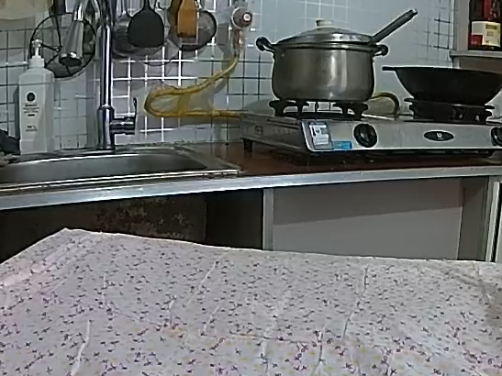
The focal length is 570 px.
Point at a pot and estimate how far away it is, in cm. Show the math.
Location: (323, 62)
Edges: (336, 26), (343, 102)
Apparent span = √((343 − 336)² + (102 − 26)²) = 76 px
Physical span ≈ 17.7 cm
Distance = focal length × physical span ÷ apparent span = 570 × 17.7 ÷ 76 = 132.8 cm
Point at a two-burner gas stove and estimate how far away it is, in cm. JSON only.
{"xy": [435, 128], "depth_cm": 128.8}
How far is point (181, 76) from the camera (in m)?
1.435
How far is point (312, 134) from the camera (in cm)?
112.9
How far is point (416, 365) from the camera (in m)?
0.358
